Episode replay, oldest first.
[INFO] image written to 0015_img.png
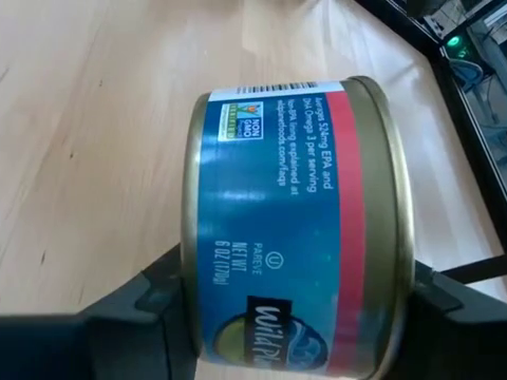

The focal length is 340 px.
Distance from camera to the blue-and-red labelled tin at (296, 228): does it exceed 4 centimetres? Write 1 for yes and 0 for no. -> 1
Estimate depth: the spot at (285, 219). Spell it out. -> eight centimetres
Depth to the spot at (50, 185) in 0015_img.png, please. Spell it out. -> fourteen centimetres
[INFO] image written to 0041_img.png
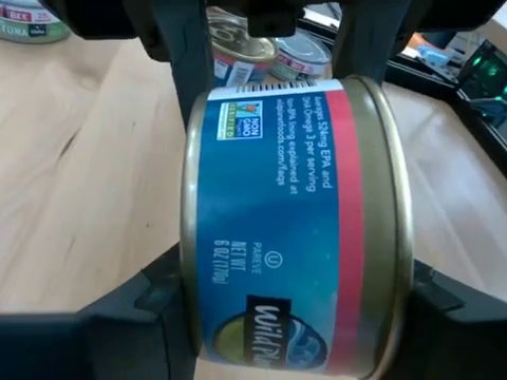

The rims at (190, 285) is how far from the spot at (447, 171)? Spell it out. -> forty centimetres
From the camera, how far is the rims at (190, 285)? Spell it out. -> eight centimetres
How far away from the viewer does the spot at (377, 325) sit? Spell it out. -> seven centimetres
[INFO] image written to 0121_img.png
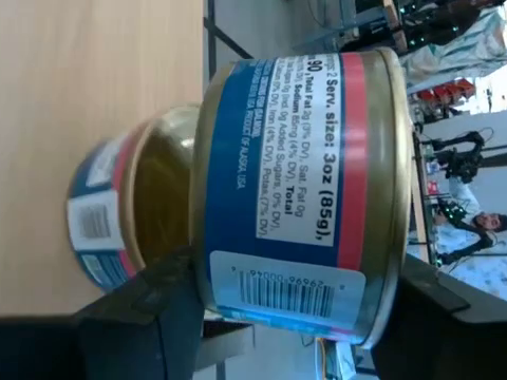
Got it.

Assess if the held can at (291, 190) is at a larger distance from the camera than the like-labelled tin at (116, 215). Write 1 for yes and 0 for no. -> 0
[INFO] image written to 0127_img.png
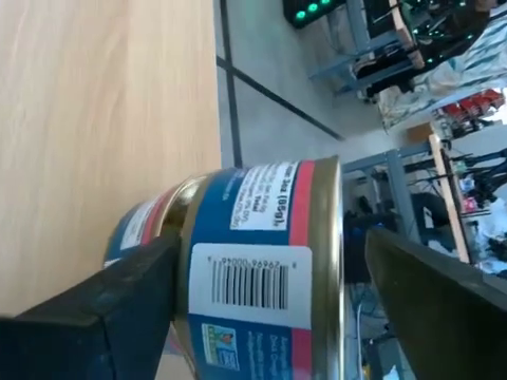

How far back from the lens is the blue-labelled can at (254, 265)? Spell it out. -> nine centimetres
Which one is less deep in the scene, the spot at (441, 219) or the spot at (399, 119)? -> the spot at (441, 219)
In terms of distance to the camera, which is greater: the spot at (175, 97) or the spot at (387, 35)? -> the spot at (387, 35)
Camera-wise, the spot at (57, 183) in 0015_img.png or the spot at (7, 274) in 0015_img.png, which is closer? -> the spot at (7, 274) in 0015_img.png
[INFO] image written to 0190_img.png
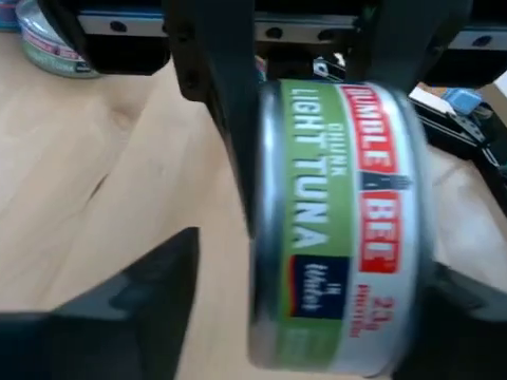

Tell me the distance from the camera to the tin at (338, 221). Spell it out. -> seven centimetres
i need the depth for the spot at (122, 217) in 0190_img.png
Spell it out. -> twenty-three centimetres
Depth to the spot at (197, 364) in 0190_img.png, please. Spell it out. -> nineteen centimetres
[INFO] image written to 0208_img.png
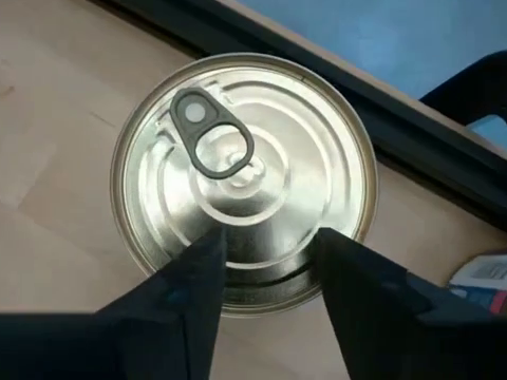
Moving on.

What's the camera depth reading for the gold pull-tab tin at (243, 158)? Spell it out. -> eleven centimetres
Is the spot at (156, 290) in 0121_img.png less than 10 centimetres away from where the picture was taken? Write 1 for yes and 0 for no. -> 1
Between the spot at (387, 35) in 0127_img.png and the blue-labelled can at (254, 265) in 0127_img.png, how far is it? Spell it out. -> three hundred twenty-one centimetres
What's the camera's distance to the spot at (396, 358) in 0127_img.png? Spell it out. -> two hundred eighty-one centimetres
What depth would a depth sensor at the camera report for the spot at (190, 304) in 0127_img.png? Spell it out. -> ten centimetres
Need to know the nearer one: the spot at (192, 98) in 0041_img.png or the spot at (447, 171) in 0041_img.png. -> the spot at (192, 98) in 0041_img.png
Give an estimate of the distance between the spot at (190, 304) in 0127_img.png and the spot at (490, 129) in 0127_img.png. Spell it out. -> four hundred forty-eight centimetres
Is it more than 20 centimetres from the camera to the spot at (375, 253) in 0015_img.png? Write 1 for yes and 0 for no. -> 0
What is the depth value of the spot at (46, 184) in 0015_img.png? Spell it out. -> fourteen centimetres
